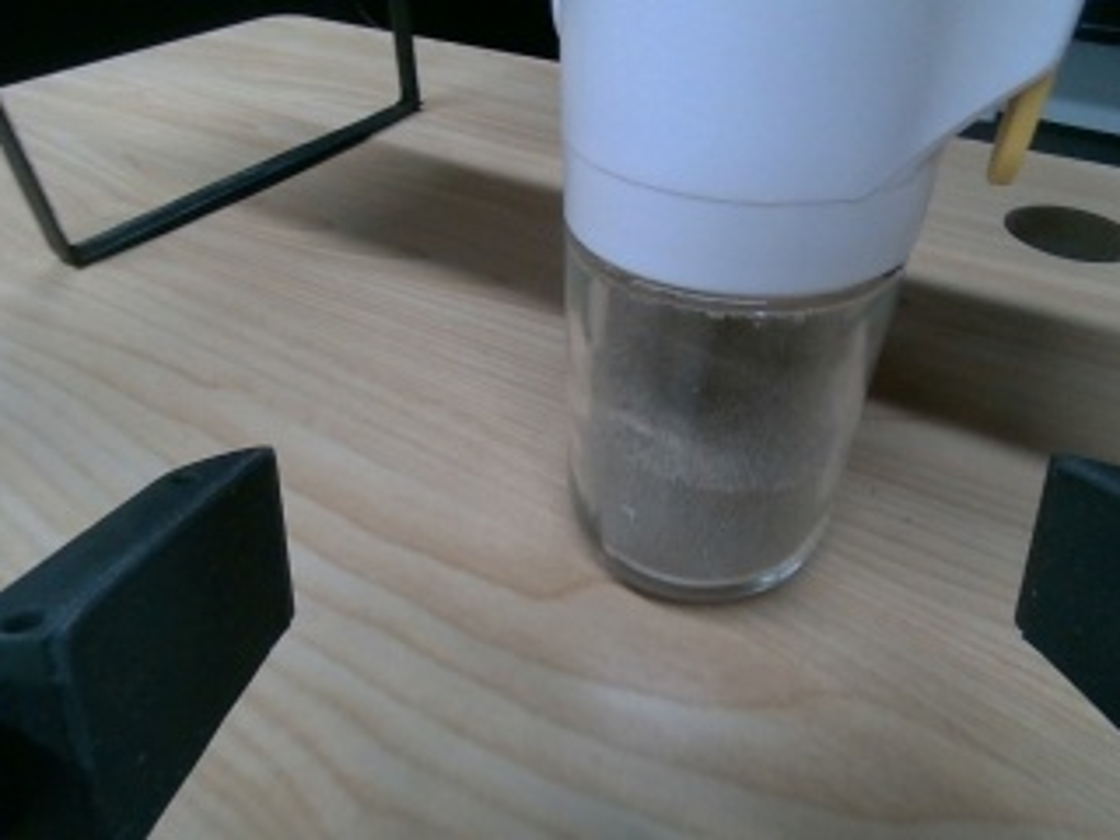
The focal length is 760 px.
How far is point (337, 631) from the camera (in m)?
0.14
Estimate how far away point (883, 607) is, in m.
0.15
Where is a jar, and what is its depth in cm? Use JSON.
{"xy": [736, 348], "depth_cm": 11.4}
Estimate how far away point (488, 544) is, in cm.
16.2
